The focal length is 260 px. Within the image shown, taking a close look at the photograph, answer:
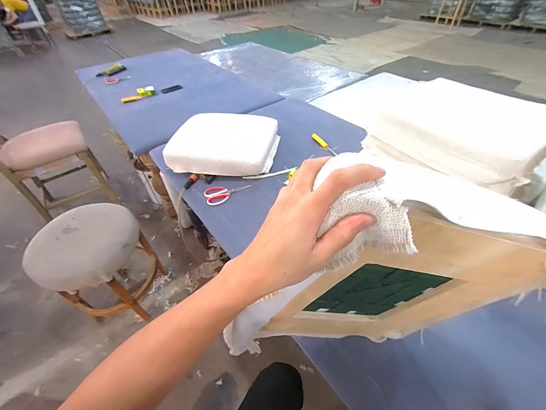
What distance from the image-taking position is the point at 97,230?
49.82 inches

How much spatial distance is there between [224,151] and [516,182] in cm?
104.0

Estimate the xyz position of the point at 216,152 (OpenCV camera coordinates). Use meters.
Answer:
(-0.263, -0.246, 1.192)

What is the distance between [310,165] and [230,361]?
4.371ft

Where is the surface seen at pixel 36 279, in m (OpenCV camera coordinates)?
(-1.015, 0.319, 1.090)

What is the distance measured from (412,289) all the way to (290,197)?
1.152 ft

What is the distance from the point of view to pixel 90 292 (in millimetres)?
1391

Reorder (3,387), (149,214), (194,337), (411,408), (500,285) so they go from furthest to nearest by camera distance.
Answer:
(149,214), (3,387), (411,408), (500,285), (194,337)

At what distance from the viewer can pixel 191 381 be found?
121.8 cm

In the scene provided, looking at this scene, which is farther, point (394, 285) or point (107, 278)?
point (107, 278)

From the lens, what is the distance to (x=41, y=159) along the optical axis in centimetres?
169.1

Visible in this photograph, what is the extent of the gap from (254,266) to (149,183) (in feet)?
6.571

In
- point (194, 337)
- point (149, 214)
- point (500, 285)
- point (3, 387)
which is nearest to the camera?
point (194, 337)

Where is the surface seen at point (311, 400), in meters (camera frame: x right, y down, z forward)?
(0.185, 0.926, 1.212)

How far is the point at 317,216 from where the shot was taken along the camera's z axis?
23.5 cm

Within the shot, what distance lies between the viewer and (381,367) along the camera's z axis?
2.032ft

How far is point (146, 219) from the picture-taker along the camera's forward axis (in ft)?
6.889

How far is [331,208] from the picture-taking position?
0.798ft

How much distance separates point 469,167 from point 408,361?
0.571 metres

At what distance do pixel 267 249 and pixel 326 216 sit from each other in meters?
0.065

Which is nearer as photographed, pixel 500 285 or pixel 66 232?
pixel 500 285

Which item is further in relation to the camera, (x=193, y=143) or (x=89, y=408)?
(x=193, y=143)

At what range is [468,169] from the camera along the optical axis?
2.516 ft
